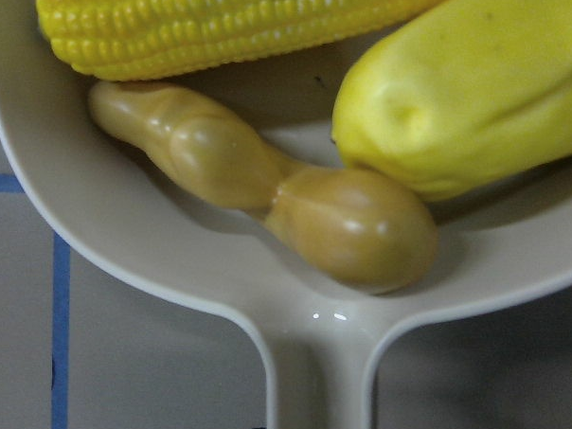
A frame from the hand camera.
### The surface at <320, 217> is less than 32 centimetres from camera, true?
yes

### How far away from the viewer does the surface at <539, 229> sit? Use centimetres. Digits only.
12.8

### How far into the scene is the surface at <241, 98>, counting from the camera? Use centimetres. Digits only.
17.4

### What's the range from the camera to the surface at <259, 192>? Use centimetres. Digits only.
14.1

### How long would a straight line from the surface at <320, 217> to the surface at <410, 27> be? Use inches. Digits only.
2.3

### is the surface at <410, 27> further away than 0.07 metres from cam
yes

